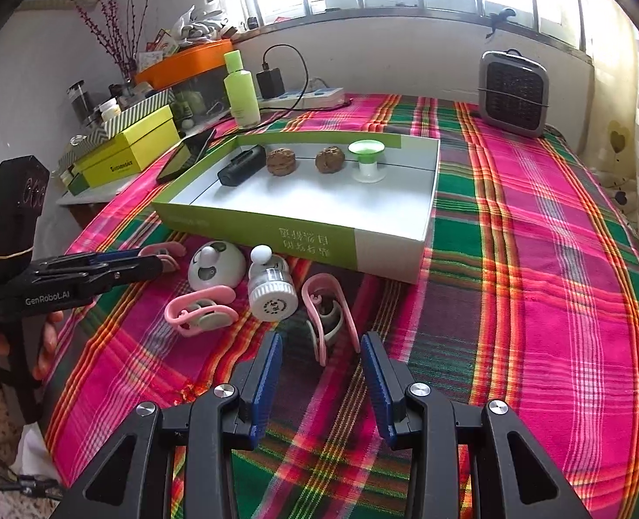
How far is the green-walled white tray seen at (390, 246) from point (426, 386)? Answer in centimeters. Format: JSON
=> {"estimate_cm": 7.9}
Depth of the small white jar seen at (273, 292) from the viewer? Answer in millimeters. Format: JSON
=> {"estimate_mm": 138}
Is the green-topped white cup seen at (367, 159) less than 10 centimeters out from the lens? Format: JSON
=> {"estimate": false}
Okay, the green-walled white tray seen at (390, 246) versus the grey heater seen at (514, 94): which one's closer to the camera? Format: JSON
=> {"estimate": "green-walled white tray"}
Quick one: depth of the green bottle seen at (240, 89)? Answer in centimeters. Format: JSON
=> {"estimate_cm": 38.7}
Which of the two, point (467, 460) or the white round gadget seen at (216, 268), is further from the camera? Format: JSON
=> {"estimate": "white round gadget seen at (216, 268)"}
